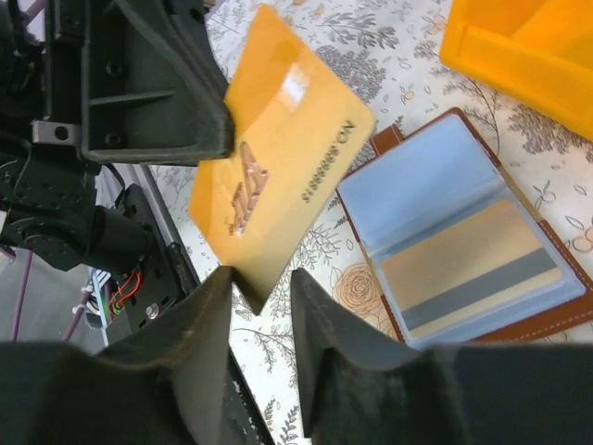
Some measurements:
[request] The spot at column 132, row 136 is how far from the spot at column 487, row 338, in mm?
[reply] ~209 millimetres
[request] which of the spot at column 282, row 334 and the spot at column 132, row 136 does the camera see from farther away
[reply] the spot at column 282, row 334
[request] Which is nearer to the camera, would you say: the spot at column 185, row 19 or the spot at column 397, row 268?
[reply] the spot at column 185, row 19
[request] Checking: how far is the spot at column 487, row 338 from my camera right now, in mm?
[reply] ~225 millimetres
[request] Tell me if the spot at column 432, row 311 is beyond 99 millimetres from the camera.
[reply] yes
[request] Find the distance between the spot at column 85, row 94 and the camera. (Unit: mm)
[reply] ~161 millimetres
